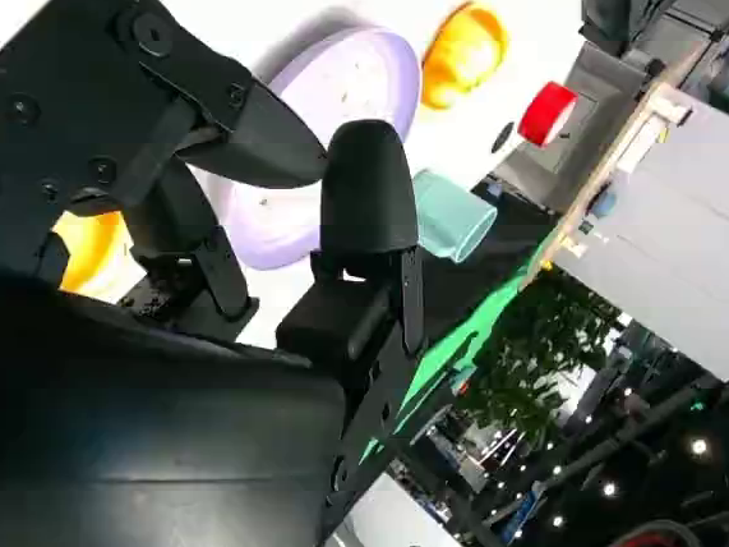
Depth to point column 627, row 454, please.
Estimated at 420.9 centimeters.

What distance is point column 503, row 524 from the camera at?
I'd say 467.6 centimeters.

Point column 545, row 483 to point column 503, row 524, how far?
Best guess: 57.6 centimeters.

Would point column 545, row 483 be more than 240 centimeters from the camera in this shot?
Yes

